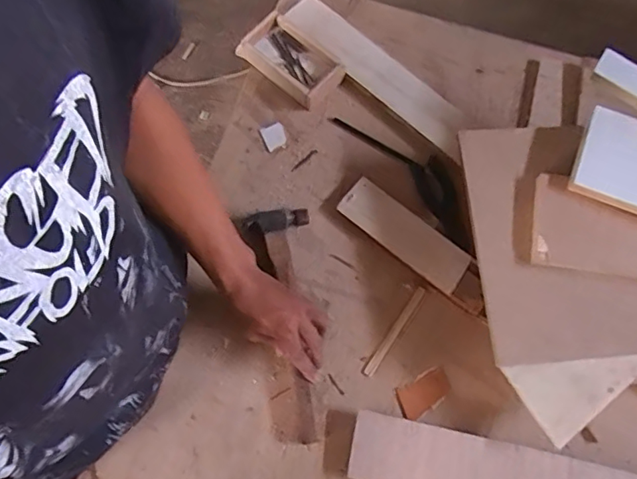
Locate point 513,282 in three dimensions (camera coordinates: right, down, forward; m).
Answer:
(0.239, 0.052, 0.644)

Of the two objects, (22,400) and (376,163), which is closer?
(22,400)

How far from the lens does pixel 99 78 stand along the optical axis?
0.331 m

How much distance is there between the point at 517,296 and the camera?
64.1 cm

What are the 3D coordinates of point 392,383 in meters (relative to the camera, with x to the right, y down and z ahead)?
(0.096, 0.187, 0.679)

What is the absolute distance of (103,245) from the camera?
372 mm

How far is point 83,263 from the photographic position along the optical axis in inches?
13.99

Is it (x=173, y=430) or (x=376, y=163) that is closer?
(x=173, y=430)

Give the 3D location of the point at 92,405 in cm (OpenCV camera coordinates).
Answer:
(-19.8, 14.5, 45.8)

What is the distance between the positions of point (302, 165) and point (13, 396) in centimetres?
49.9

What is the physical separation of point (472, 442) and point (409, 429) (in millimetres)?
78

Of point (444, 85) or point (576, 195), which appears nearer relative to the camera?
point (576, 195)

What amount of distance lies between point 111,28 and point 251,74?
1.647 feet

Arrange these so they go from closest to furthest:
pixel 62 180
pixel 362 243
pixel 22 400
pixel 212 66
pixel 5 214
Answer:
pixel 5 214 < pixel 62 180 < pixel 22 400 < pixel 362 243 < pixel 212 66

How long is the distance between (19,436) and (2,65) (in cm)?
28.2

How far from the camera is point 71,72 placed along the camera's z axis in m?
0.292

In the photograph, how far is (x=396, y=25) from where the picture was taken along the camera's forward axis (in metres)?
0.841

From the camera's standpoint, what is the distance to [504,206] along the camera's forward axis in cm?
66.7

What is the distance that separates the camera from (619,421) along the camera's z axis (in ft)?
2.150

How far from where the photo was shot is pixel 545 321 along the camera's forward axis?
0.632 meters

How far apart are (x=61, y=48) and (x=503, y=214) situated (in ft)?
1.762

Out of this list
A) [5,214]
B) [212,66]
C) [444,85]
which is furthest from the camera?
[212,66]

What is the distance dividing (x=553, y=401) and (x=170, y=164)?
508 millimetres
